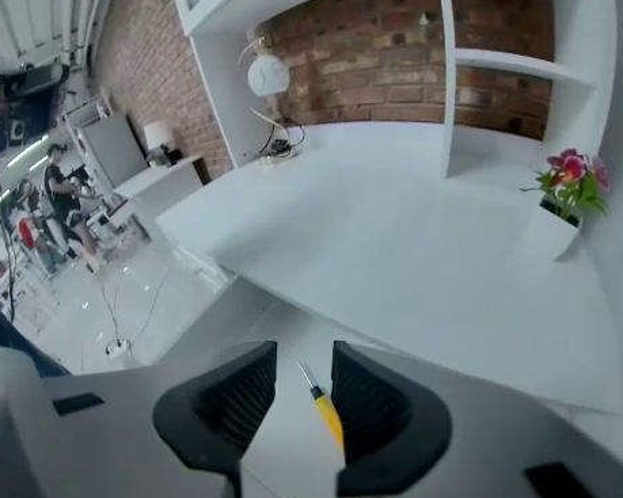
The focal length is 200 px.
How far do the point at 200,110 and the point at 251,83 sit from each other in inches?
34.27

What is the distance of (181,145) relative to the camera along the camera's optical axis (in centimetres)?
151.4

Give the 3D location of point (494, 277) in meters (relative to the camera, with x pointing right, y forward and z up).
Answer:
(0.239, 0.215, -0.039)

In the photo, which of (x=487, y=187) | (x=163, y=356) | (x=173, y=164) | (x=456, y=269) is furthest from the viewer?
(x=173, y=164)

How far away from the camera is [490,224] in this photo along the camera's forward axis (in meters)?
0.277

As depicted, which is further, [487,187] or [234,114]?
[234,114]

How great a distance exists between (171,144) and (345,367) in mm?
2163

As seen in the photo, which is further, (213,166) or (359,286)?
(213,166)

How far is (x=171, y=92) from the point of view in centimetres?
111.6

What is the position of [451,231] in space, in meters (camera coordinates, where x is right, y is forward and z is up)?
(0.222, 0.287, 0.027)

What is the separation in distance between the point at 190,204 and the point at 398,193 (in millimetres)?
605

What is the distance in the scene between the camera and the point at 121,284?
1730 mm

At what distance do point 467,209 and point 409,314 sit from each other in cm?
24.3

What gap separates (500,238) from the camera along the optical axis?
10.02 inches

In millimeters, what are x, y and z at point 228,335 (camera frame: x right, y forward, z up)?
(-167, 382, -177)

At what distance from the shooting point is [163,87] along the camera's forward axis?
3.681ft

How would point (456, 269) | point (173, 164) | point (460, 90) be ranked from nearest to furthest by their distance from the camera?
point (456, 269)
point (460, 90)
point (173, 164)

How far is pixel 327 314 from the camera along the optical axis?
235 millimetres

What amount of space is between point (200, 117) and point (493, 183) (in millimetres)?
1598

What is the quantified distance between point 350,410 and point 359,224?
0.973 feet

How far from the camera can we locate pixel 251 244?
0.366m

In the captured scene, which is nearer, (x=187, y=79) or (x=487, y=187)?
(x=487, y=187)

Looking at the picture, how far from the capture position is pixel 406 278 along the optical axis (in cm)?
24.8
